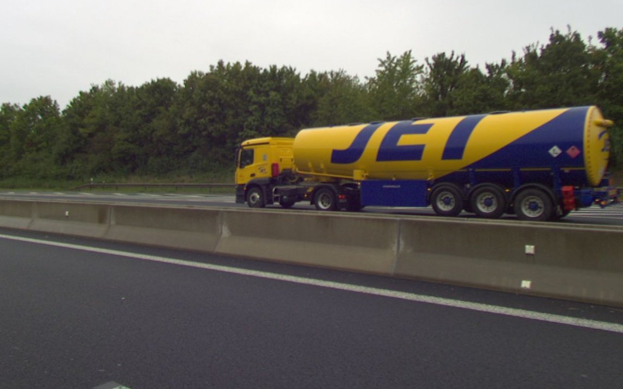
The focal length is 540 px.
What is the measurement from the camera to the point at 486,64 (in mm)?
44385

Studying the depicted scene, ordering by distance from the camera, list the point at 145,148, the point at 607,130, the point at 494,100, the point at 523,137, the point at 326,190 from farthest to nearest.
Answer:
the point at 145,148 → the point at 494,100 → the point at 326,190 → the point at 523,137 → the point at 607,130

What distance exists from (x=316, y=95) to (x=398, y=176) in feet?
114

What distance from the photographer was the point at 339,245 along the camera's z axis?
841 cm

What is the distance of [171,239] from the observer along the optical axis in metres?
10.6

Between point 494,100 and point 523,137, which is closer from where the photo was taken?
point 523,137

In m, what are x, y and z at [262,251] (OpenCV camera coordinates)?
(-0.83, 0.93, 9.13)

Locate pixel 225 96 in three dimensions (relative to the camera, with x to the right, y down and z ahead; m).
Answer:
(-9.12, -10.03, 56.19)

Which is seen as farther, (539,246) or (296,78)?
(296,78)

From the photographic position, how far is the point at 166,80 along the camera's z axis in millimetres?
62486

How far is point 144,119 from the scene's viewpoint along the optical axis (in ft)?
193

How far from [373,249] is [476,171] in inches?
420

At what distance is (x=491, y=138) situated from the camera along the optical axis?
57.0ft

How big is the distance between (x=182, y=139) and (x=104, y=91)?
17.1 meters

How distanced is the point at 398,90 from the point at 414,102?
515 cm

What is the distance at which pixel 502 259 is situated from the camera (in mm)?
7130

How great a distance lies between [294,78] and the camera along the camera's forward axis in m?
56.1

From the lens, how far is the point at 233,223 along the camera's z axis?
9.73 meters

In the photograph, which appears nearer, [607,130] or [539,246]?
[539,246]

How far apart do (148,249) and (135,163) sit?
50491mm

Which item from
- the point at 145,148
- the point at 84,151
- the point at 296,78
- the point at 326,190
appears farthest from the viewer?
the point at 84,151

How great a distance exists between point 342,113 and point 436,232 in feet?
137

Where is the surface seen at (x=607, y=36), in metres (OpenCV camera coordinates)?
(20.99, -11.02, 40.99)
